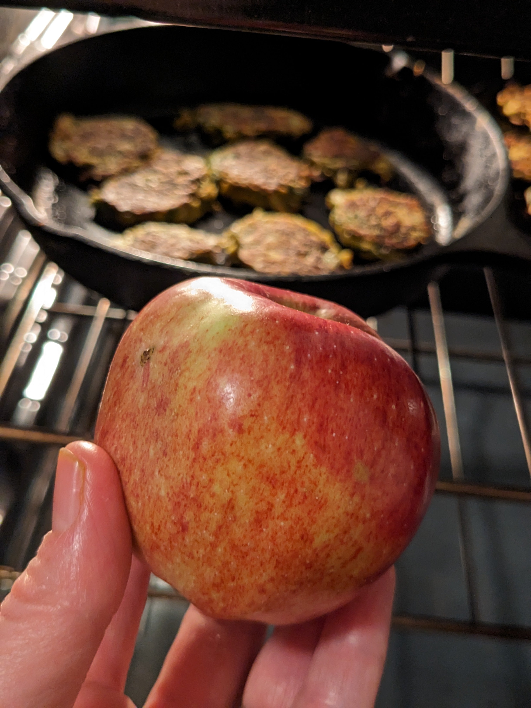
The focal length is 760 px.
Tell me if the apple at (x=265, y=447) is wider than 6 centimetres. yep
What's the span of the zucchini apple fritter at (x=244, y=120) along its longest direction? 6.5 centimetres
Please identify which of the zucchini apple fritter at (x=244, y=120) and the apple at (x=265, y=447) is nearest the camera. the apple
